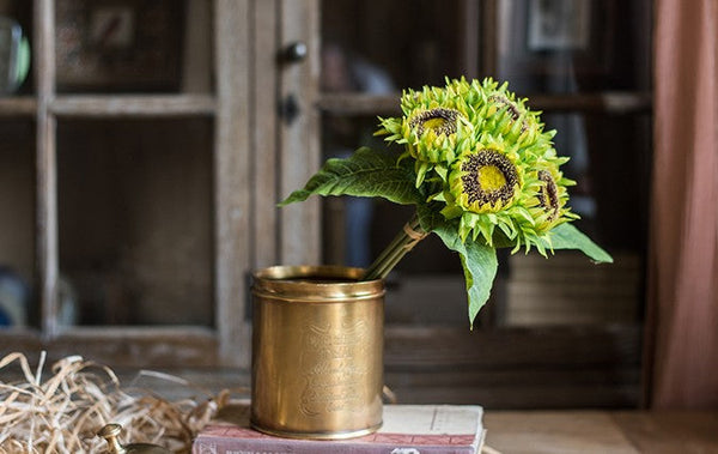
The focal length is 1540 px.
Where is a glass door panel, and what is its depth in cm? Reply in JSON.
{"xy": [134, 222], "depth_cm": 168.3}
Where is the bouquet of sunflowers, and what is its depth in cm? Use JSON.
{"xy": [464, 181], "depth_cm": 112.7}
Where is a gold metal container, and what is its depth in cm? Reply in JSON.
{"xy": [316, 352], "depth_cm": 117.4}
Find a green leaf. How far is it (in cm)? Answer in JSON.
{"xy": [364, 179], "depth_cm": 119.2}
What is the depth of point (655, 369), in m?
1.479
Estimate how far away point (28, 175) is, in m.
1.627
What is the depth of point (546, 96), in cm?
155.1
